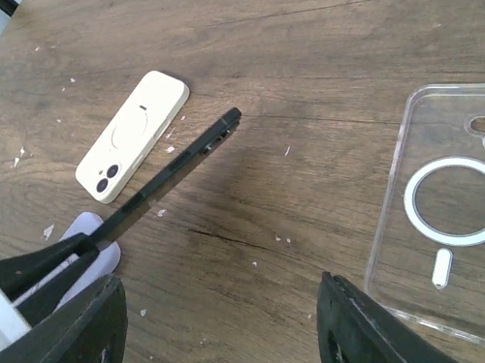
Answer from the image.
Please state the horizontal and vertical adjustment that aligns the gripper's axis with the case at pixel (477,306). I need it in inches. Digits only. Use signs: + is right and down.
5.4, 3.2
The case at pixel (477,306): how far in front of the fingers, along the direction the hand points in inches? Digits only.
3.1
